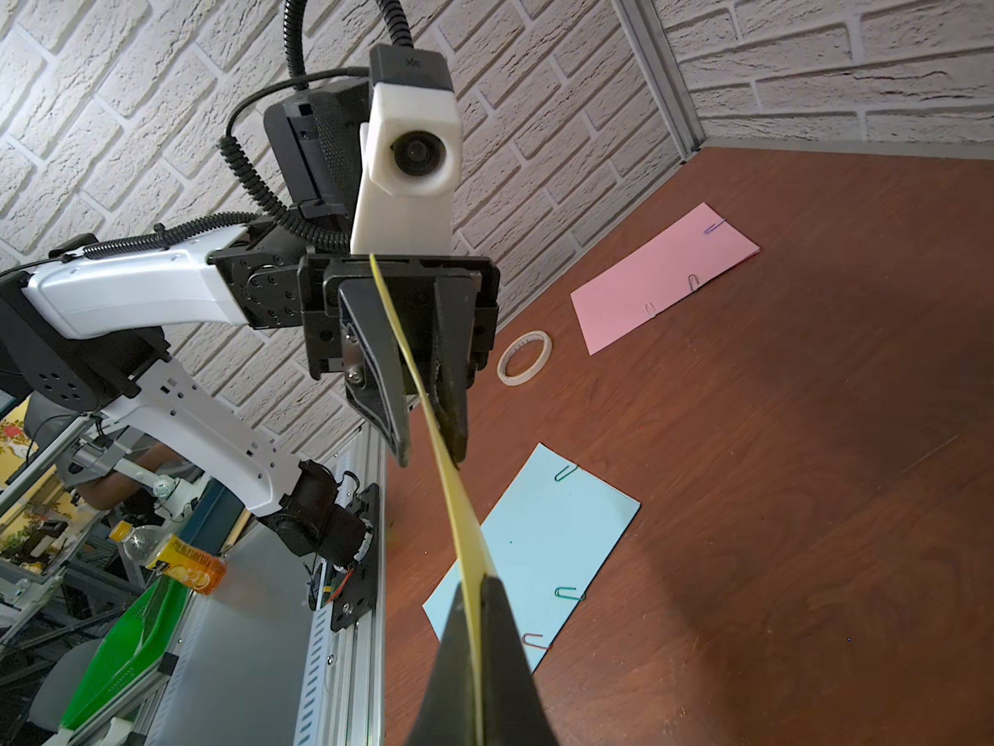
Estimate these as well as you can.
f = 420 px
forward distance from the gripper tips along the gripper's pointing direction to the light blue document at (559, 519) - 0.24 meters
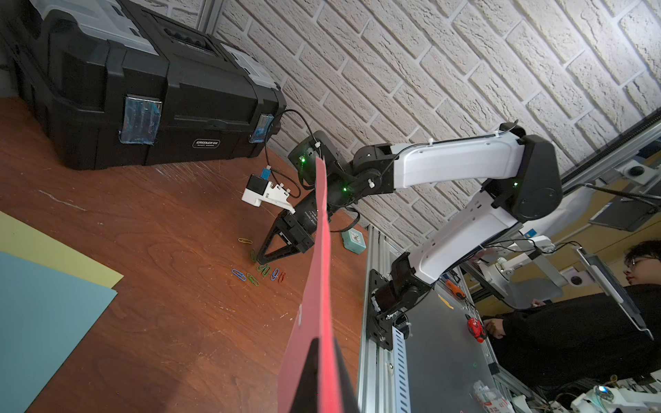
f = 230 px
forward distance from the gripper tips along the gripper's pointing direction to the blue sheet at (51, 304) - 0.12 meters
